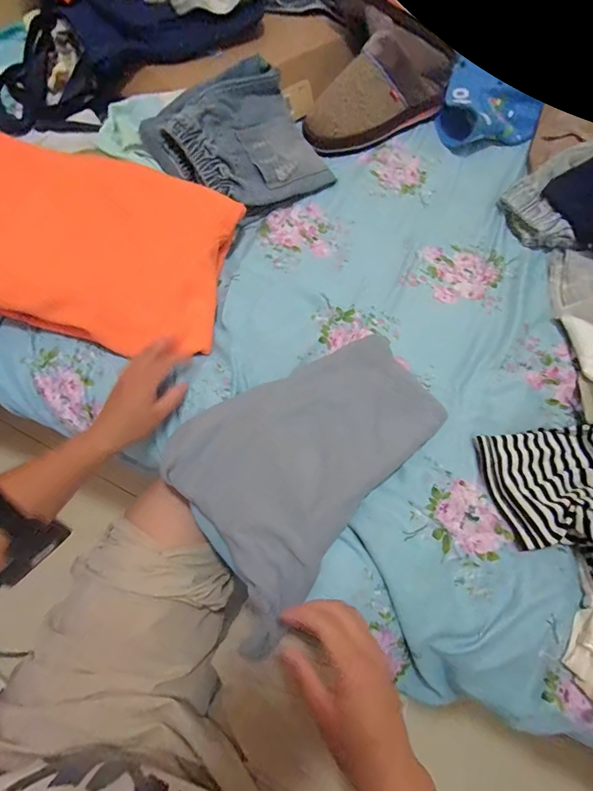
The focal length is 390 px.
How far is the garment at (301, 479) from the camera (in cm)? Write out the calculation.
Opposite edges: (211, 545), (412, 374)
Actual size ≈ 28.2 cm
Size in the image = √((412 − 211)² + (545 − 374)²) = 264 px
Distance = focal length × actual size / size in the image = 390 × 28.2 / 264 = 41.7 cm
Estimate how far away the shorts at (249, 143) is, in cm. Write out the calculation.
Opposite edges: (198, 84), (267, 209)
Actual size ≈ 22.2 cm
Size in the image = √((267 − 198)² + (209 − 84)²) = 143 px
Distance = focal length × actual size / size in the image = 390 × 22.2 / 143 = 60.5 cm
